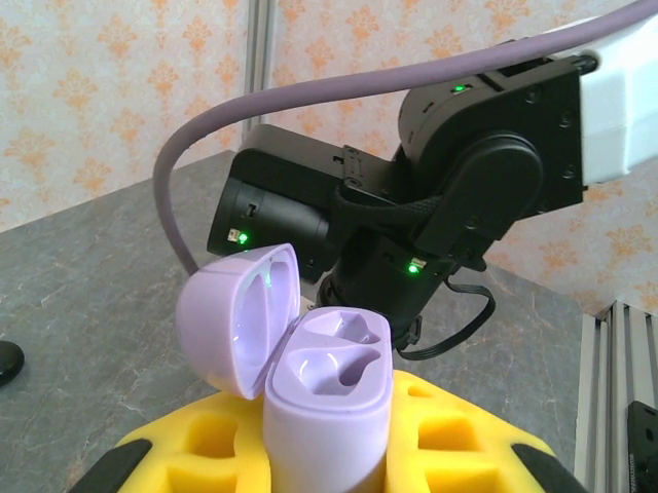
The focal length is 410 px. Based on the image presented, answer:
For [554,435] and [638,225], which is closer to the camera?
[554,435]

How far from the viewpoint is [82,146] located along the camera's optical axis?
575mm

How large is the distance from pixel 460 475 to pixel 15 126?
0.619m

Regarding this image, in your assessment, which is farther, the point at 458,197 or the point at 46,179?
the point at 46,179

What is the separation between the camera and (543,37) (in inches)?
5.38

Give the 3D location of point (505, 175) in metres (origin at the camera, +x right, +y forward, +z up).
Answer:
(0.067, 0.150, 0.027)

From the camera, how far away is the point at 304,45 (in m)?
0.728

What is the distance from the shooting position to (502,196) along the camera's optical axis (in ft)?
0.508

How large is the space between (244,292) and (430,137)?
0.385ft

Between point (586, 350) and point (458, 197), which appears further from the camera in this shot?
point (586, 350)

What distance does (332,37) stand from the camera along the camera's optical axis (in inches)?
27.32

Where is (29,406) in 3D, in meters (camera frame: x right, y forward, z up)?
(-0.256, 0.348, -0.138)

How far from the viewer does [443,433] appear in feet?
0.229

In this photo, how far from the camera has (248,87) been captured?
0.799 metres

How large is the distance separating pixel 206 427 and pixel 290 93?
0.342ft

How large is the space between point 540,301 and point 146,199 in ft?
2.044

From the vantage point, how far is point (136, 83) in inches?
23.81

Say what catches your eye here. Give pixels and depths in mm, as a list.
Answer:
- pale lavender charging case [329,401]: 58 mm
